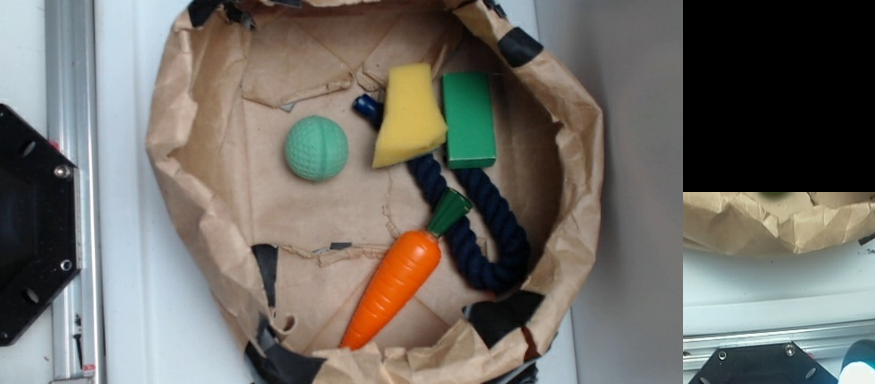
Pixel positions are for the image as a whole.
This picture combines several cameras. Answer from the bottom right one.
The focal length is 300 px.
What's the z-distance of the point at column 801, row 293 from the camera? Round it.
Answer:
0.28 metres
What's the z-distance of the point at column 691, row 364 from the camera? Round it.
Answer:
0.27 metres
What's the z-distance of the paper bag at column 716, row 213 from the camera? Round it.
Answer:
0.16 metres
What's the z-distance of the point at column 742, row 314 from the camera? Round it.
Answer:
0.27 metres
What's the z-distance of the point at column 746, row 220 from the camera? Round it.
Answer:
0.16 metres
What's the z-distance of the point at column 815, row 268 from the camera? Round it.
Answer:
0.28 metres
